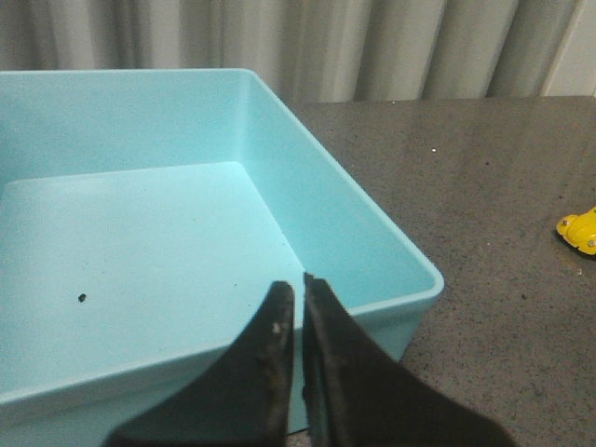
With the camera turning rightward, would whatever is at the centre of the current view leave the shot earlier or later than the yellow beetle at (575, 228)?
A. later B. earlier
B
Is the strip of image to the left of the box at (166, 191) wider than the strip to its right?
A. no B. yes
A
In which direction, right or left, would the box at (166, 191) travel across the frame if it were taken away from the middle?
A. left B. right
A
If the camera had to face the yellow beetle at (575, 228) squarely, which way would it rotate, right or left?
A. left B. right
B
